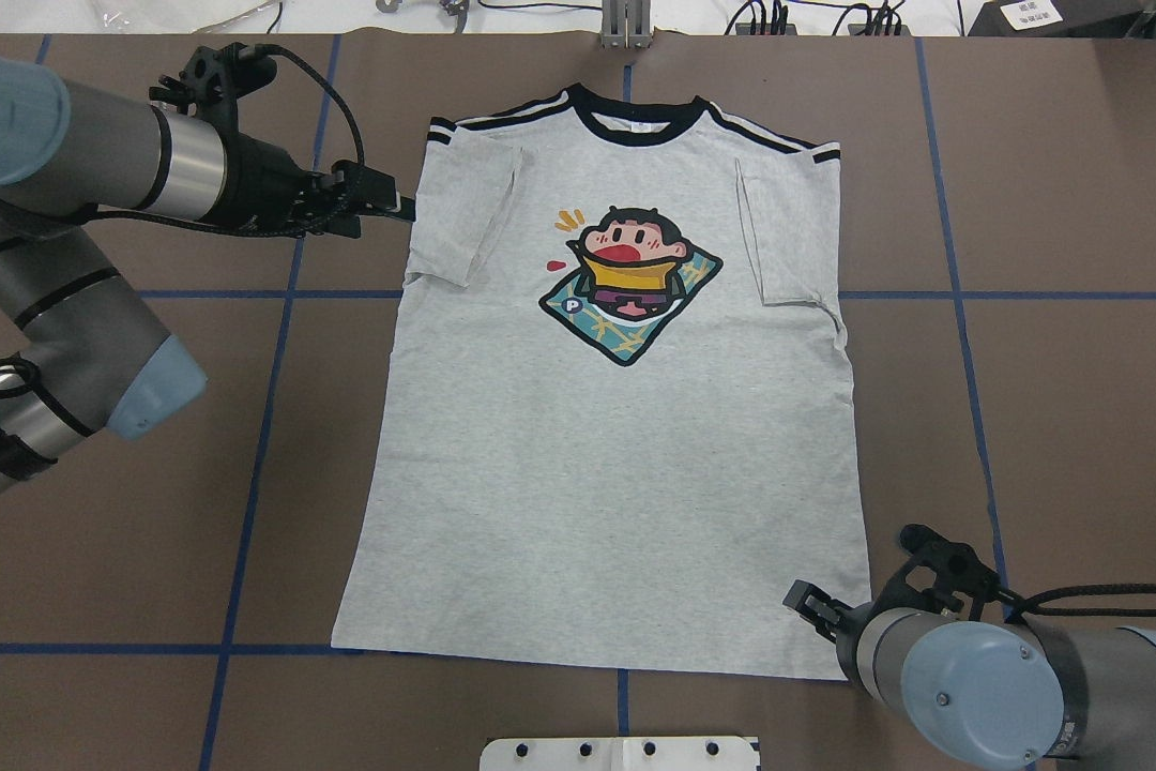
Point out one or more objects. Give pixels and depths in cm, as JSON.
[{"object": "white mounting plate bottom", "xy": [502, 753], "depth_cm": 71.1}, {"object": "aluminium frame post", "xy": [626, 24], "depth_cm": 99.2}]
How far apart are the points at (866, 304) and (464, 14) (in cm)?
79.1
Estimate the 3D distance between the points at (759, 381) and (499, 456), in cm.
30.5
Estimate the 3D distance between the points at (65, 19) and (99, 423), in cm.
100.3
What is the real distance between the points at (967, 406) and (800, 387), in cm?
19.1
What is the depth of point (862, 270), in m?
0.91
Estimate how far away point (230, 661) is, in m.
0.75
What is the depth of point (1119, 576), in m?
0.79
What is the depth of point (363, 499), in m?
0.81
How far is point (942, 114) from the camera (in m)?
1.00
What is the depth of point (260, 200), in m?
0.58
